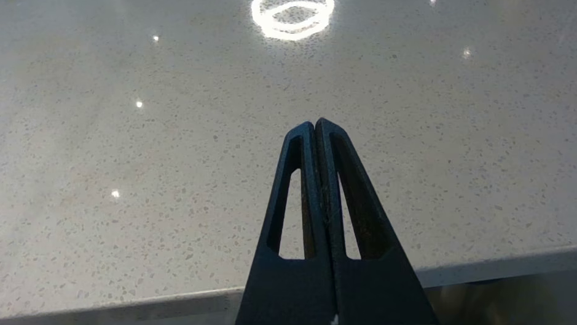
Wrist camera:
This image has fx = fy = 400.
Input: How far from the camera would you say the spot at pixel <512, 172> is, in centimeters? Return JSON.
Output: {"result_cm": 30.9}
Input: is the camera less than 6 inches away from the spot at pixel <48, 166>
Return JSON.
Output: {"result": false}
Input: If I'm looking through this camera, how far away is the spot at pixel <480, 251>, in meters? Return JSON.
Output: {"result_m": 0.273}
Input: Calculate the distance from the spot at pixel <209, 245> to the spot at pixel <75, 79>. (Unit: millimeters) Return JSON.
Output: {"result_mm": 293}
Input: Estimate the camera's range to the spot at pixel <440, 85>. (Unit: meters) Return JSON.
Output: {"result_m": 0.380}
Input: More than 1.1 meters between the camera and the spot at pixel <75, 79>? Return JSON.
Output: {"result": false}
